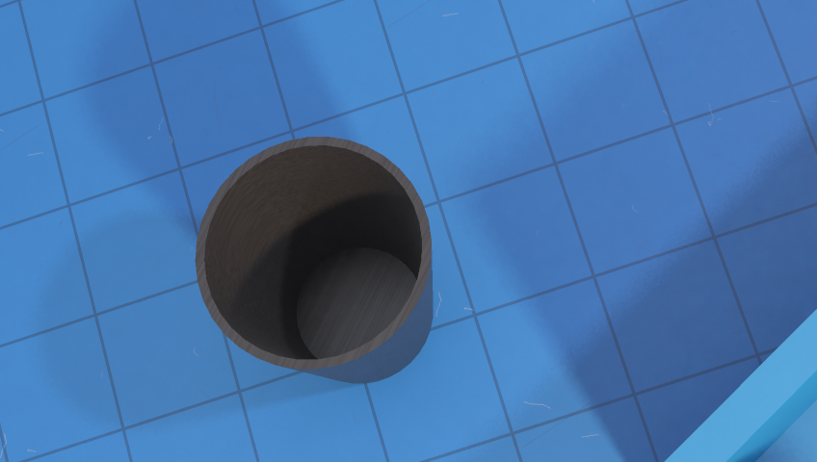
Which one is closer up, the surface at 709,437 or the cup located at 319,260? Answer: surface at 709,437
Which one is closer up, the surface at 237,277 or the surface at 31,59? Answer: surface at 237,277
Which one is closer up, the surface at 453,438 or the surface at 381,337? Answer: surface at 381,337
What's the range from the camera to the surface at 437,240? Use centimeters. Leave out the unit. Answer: 60.7
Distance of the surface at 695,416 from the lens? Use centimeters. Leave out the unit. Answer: 57.6
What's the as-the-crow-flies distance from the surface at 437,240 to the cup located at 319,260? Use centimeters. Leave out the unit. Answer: 4.4
